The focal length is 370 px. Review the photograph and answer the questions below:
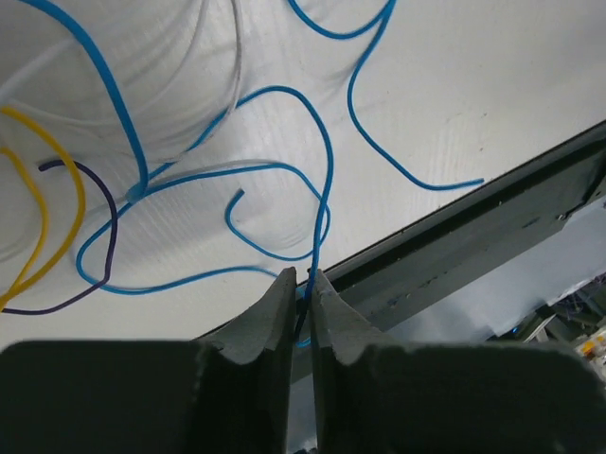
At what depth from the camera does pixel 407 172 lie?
20.7 centimetres

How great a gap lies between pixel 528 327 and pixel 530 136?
678 mm

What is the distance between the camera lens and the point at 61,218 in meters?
0.13

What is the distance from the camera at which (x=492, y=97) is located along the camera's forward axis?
193 millimetres

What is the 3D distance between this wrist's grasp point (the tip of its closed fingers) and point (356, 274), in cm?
13.3

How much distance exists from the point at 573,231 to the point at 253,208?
44.0 centimetres

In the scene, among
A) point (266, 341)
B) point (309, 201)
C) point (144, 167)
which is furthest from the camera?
point (309, 201)

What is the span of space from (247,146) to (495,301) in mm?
501

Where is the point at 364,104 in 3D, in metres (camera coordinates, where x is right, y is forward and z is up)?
(0.025, 0.157, 0.054)

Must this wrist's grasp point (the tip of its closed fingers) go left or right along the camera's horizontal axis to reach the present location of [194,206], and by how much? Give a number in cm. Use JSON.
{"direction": "left", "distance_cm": 4.5}

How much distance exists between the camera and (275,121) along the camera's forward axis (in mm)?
142

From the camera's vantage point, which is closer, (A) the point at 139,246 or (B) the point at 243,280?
(A) the point at 139,246

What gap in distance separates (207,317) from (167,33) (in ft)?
0.53

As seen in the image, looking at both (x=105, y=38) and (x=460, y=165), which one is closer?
(x=105, y=38)

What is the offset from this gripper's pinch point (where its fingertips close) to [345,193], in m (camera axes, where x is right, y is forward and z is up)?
(0.022, 0.046, 0.038)

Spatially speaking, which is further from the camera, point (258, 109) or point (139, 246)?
point (139, 246)

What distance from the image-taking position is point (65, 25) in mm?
91

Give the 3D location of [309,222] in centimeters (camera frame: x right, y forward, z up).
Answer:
(0.2, 20.0, 0.5)

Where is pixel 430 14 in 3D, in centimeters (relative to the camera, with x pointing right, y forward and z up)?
(4.7, 13.9, 8.2)

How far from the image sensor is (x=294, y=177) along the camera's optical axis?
170 mm

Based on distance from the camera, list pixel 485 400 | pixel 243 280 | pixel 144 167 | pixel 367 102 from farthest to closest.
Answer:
1. pixel 243 280
2. pixel 367 102
3. pixel 144 167
4. pixel 485 400

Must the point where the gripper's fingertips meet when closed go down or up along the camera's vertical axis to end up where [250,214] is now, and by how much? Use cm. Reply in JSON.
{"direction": "up", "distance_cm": 2.6}

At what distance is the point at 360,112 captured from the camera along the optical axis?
0.521ft

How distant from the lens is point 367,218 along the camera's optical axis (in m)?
0.22

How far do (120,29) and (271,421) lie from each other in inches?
4.06

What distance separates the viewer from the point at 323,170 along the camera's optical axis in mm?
175

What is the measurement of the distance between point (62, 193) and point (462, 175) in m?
0.22
